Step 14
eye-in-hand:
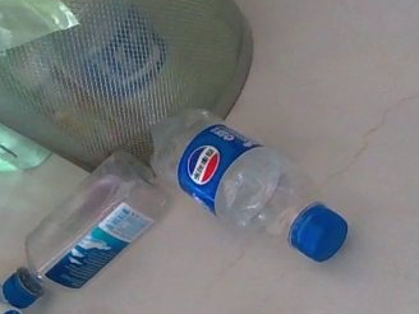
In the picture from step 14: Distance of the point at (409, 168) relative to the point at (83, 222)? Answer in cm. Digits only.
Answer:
23.1
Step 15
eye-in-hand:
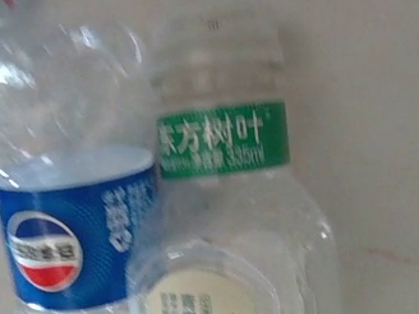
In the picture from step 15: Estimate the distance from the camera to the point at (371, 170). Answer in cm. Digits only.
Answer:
17.0
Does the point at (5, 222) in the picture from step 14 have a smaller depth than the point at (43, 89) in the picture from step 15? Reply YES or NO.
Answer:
NO
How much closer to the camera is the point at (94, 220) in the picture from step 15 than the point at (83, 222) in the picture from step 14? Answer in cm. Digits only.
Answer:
23.1
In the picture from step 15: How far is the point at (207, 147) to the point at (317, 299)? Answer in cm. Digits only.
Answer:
4.9
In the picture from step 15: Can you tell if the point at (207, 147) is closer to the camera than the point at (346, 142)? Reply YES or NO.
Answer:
YES
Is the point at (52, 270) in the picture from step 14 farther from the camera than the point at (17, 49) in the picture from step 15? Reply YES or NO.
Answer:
YES
